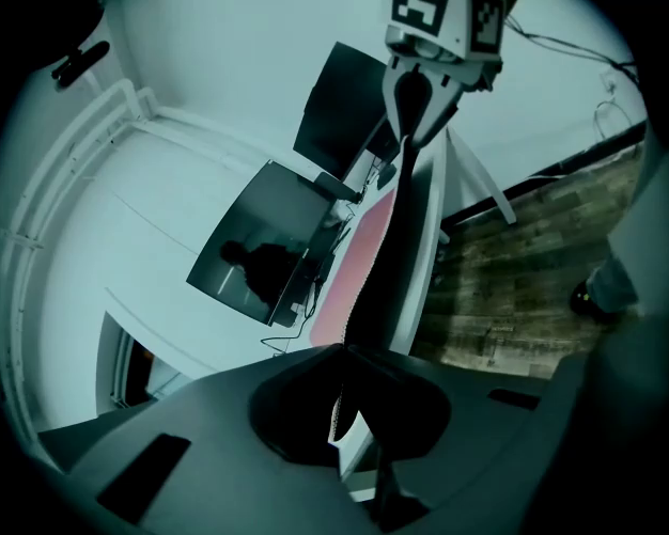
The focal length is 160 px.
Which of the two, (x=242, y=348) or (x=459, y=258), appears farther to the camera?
(x=459, y=258)

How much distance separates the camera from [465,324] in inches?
27.48

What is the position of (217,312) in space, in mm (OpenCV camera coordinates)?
(-564, 215, 672)

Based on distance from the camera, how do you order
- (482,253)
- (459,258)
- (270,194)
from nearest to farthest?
(270,194)
(482,253)
(459,258)

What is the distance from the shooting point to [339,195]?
32.78 inches

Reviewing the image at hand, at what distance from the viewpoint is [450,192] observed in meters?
0.85

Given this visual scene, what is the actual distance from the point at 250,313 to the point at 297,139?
2.669 ft

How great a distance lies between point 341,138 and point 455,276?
1023 mm

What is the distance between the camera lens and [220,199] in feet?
2.50

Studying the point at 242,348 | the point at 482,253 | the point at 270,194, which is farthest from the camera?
the point at 482,253

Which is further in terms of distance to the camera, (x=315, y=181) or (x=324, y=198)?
(x=315, y=181)

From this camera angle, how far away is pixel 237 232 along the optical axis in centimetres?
55.6

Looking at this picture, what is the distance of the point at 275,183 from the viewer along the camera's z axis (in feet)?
2.05

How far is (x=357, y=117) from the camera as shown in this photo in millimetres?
506

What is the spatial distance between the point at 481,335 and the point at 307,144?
1.27 metres

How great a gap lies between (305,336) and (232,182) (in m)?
0.93

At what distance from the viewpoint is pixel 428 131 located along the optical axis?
0.13m

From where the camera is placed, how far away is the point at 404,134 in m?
0.15

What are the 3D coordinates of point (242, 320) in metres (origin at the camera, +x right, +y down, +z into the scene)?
(-0.447, 0.257, 0.704)

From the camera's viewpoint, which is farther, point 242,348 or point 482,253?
point 482,253

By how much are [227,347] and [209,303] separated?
0.23 meters

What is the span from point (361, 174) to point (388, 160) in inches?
14.25

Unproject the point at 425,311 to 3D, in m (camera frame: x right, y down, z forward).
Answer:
(0.623, 0.301, 0.995)
